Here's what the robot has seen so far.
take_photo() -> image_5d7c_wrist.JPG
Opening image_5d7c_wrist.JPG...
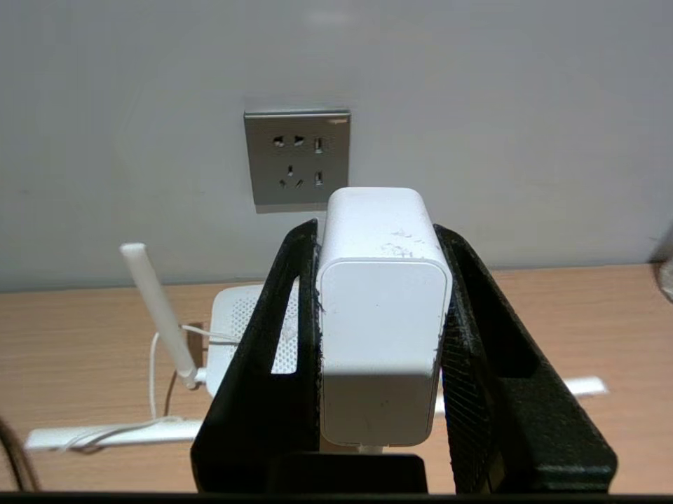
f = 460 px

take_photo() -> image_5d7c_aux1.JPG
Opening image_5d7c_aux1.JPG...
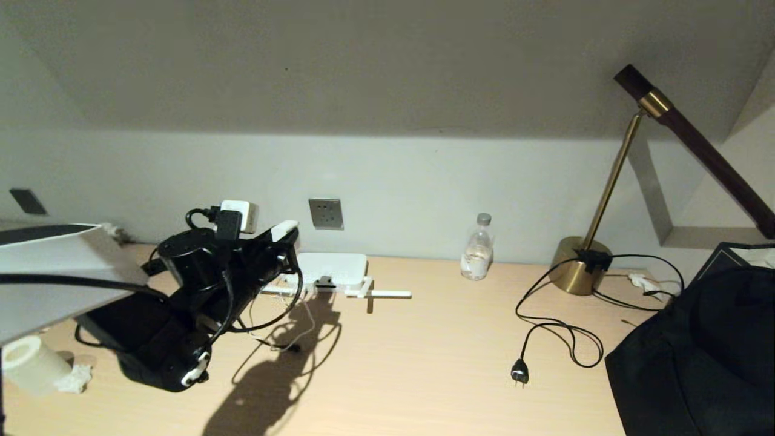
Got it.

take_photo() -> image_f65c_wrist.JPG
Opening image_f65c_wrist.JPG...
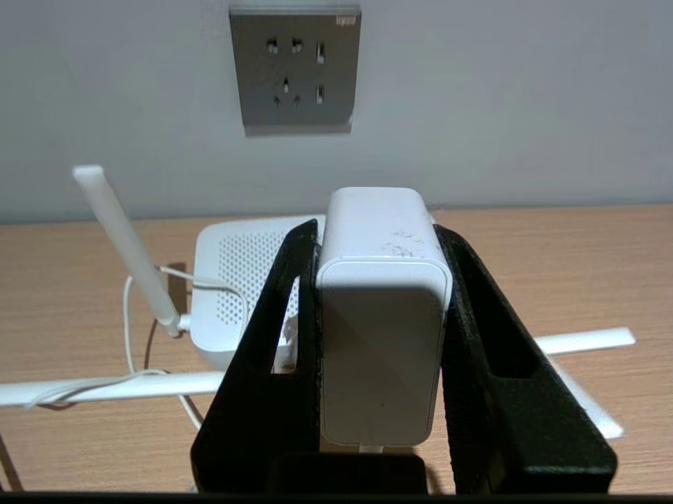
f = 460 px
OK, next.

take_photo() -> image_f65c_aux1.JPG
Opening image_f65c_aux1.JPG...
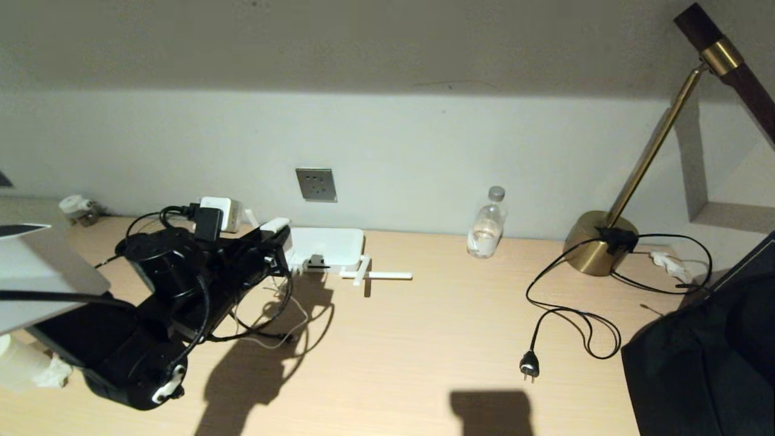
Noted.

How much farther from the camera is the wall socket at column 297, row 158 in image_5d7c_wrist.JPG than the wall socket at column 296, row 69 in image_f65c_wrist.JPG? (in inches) 2.6 inches
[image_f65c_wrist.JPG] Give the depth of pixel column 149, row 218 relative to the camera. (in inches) 15.6 inches
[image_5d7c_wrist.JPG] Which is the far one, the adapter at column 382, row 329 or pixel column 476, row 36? Pixel column 476, row 36
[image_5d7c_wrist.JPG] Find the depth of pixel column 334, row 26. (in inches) 12.7 inches
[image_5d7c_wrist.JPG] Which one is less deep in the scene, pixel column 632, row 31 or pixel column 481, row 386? Pixel column 481, row 386
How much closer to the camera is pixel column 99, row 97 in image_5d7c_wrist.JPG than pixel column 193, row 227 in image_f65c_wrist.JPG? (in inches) 2.6 inches
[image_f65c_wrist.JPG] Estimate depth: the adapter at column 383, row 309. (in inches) 3.6 inches
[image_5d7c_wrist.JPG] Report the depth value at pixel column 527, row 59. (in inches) 14.0 inches
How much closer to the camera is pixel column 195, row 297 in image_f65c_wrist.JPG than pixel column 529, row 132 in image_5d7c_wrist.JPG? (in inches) 2.7 inches
